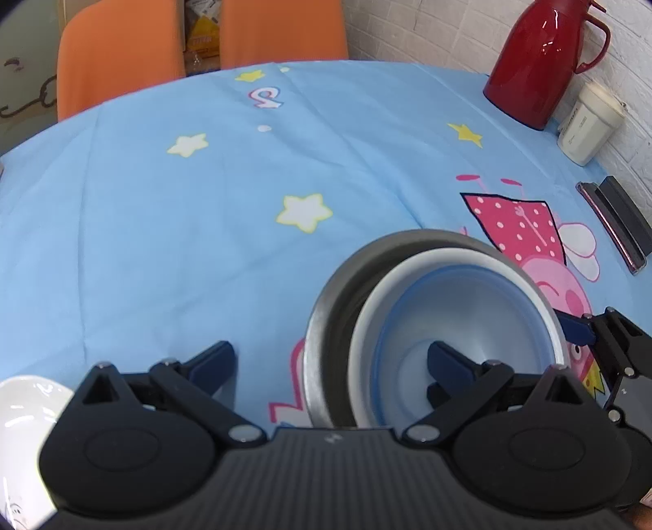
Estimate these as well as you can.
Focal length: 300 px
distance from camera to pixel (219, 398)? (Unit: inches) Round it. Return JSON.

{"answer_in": 5}

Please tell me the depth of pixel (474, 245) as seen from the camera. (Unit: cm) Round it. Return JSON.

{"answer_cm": 15}

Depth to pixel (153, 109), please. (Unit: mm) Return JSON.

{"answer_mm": 261}

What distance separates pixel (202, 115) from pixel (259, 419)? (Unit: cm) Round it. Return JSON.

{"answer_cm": 28}

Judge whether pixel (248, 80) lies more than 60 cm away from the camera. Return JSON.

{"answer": false}

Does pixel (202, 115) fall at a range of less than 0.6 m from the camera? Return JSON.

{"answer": true}

